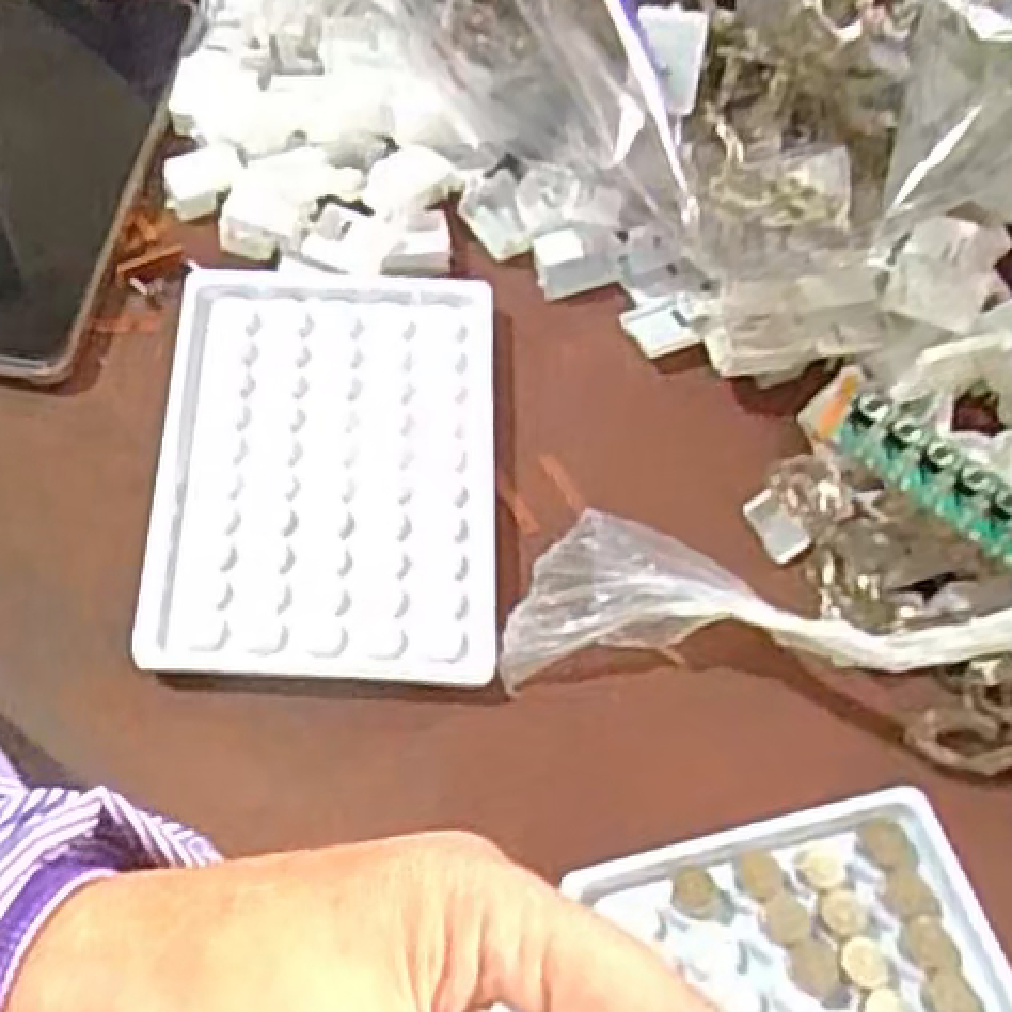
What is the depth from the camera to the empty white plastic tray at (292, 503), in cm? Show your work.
Edges: (308, 268), (308, 679)
Real span across the line of sight ≈ 11.9 cm
Span in the image = 679 − 268 = 411 px
Focal length ≈ 1260 px
Depth = focal length × real span ÷ span in the image = 1260 × 11.9 ÷ 411 = 36.5 cm
